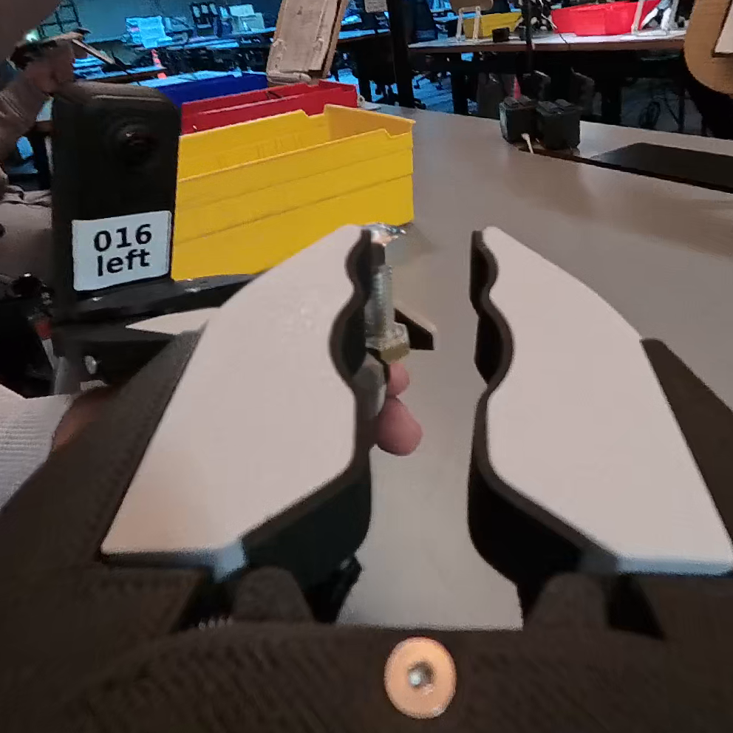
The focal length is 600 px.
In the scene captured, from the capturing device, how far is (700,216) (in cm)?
49.5

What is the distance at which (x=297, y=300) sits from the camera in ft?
0.339

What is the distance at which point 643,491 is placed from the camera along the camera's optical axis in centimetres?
7.2

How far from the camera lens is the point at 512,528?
7.5cm

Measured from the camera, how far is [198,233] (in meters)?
0.494

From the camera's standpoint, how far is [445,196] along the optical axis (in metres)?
0.657

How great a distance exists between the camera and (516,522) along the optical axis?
0.241 feet

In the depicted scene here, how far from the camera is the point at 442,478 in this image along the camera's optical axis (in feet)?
0.972

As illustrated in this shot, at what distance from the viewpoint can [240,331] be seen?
9.8 centimetres

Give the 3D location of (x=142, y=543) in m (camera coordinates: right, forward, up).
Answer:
(-0.024, 0.071, -0.018)

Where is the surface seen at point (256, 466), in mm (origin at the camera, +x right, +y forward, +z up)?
(-13, 78, -11)
